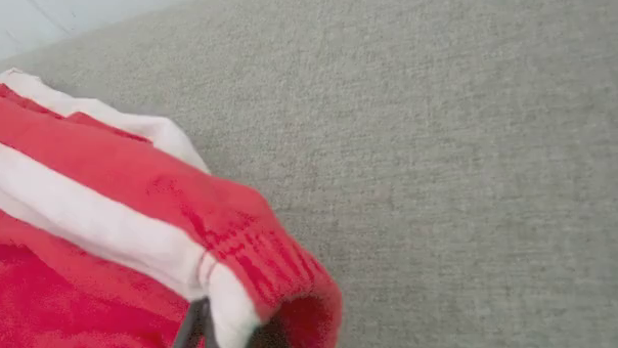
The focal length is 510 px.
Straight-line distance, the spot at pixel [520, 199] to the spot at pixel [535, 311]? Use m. About 0.03 m.
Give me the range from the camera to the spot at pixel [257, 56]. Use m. 0.24 m or so.
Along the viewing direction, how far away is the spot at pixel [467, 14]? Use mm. Maybe 213 mm.
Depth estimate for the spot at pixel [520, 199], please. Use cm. I'd estimate 15 cm.
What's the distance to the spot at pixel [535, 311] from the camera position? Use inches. Estimated at 5 in.
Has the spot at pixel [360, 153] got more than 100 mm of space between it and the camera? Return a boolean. true
